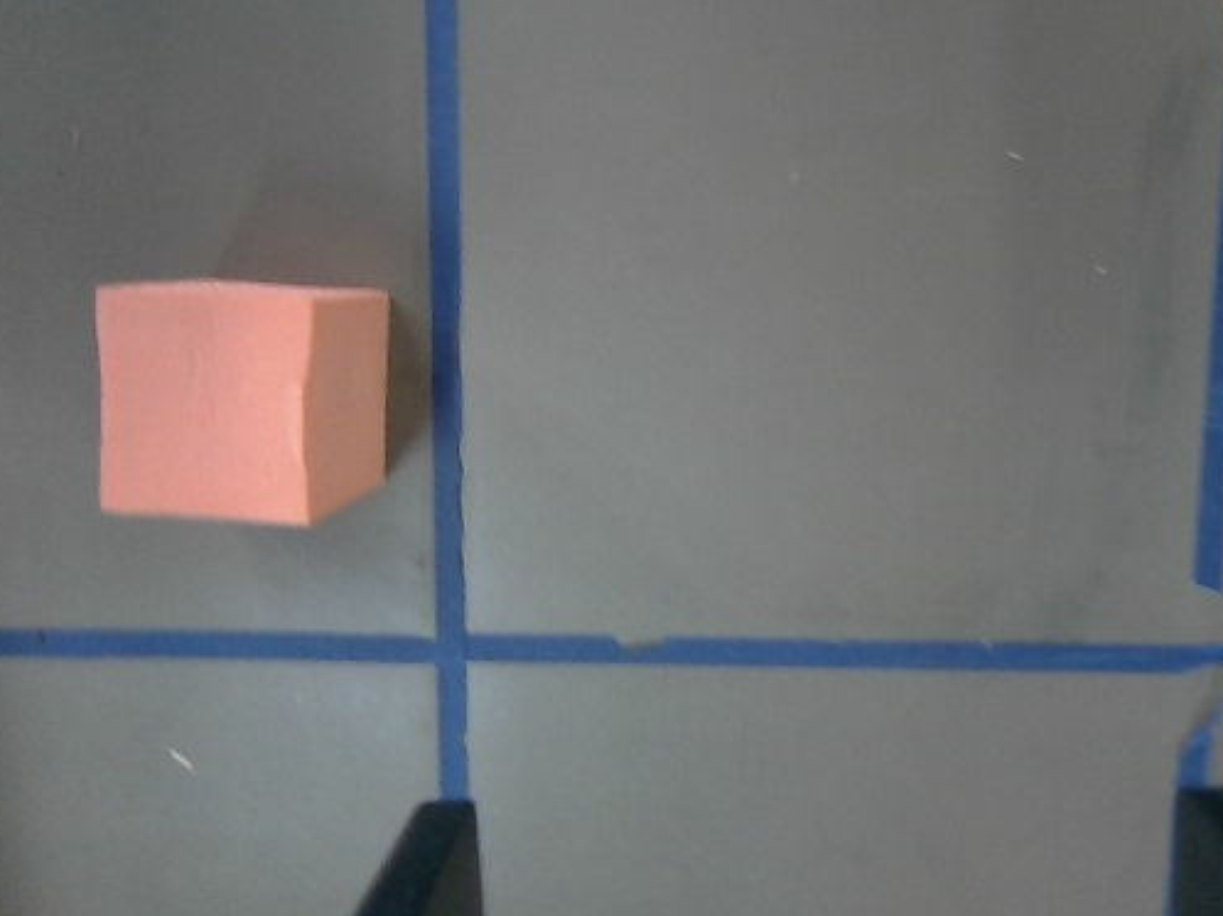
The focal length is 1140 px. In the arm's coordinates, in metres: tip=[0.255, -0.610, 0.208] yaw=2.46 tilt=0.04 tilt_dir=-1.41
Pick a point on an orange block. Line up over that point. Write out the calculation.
Orange block: at (241, 389)
Where the gripper would land: (795, 539)
Gap right in the image ≈ -0.147 m
Gap up in the image ≈ 0.056 m
Image right, in the arm's axes = (cos(yaw), sin(yaw)) = (cos(2.46), sin(2.46)) = (-0.777, 0.630)
Image up, in the arm's axes = (-sin(yaw), cos(yaw)) = (-0.630, -0.777)
Move = gap right × image right + gap up × image up = -0.147 × (-0.777, 0.630) + 0.056 × (-0.630, -0.777) = (0.079, -0.136) m
Goal = tip + move = (0.255, -0.610) + (0.079, -0.136) = (0.334, -0.746) m
Length of the move = √(0.079² + (-0.136)²) = 0.157 m
Lined up before moving (within 0.02 m)? 0.157 ≥ 0.02, so no
